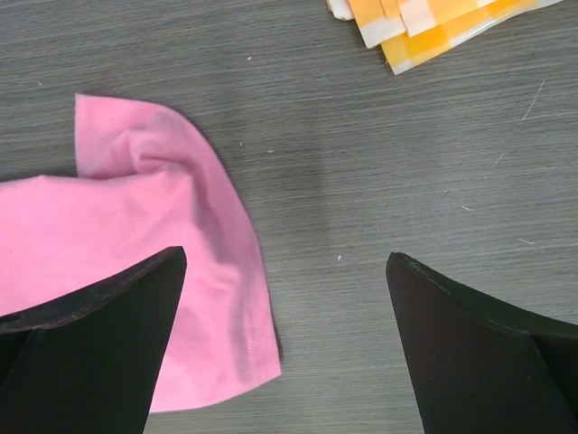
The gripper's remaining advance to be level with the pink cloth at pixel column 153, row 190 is 7.7 cm.
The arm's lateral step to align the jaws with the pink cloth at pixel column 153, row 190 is 8.6 cm left.
